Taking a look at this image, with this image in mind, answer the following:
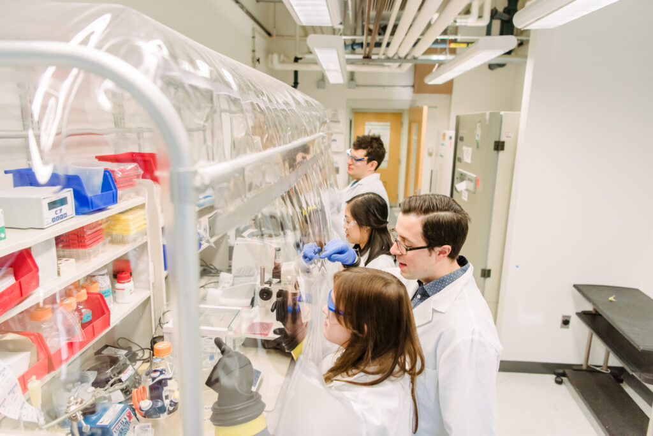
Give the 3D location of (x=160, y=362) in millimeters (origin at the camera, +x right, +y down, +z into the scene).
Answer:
(-720, 627, 1691)

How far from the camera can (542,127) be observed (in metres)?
2.71

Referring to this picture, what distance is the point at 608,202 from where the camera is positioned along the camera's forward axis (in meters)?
2.76

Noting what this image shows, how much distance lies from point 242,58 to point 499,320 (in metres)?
3.51

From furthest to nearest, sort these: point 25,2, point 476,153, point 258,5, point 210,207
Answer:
point 258,5
point 476,153
point 25,2
point 210,207

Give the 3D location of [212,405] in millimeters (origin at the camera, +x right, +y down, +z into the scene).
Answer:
(-208, 341, 711)

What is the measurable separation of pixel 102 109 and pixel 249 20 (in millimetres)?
4208

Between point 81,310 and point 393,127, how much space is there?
5.87 meters

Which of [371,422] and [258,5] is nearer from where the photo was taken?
[371,422]

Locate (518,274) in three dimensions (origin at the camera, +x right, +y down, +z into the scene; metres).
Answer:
(1.45, 0.43, 2.95)

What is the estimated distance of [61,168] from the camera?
91 cm

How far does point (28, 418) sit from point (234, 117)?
1001mm

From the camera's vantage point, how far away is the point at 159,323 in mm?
1950

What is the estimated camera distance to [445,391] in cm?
118

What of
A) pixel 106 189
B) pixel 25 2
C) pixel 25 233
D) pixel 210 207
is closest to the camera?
pixel 210 207

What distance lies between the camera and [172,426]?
4.63ft

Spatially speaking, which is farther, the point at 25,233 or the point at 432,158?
the point at 432,158

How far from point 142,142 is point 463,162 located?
3.46 metres

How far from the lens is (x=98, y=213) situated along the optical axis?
1466mm

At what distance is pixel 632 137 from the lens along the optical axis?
8.72 feet

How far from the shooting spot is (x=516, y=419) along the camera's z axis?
2.63 m

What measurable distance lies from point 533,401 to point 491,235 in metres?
1.26
